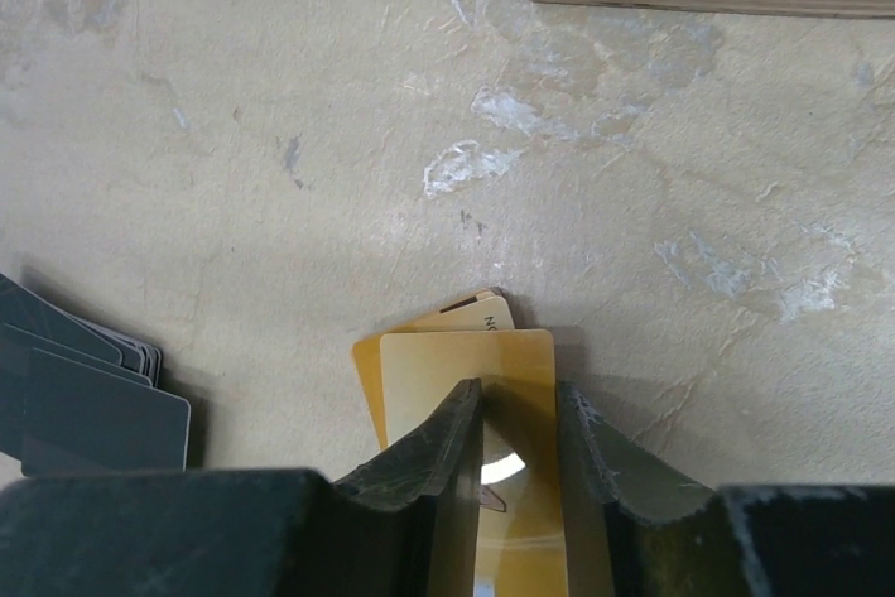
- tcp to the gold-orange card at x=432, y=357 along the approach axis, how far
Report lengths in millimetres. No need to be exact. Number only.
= 12
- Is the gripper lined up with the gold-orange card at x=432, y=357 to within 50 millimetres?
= Yes.
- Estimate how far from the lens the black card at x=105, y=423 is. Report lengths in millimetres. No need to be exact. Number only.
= 203
